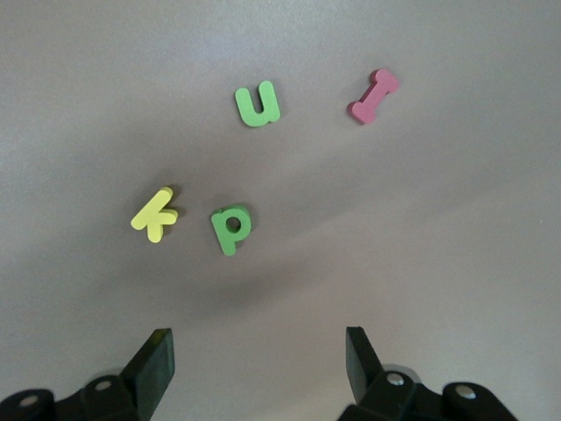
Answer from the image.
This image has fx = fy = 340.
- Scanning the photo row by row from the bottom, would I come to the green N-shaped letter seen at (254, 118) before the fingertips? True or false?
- False
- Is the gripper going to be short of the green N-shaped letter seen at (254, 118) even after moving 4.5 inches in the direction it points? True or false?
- False
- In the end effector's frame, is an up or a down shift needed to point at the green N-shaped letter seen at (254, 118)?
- Up
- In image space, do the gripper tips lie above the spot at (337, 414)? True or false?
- True
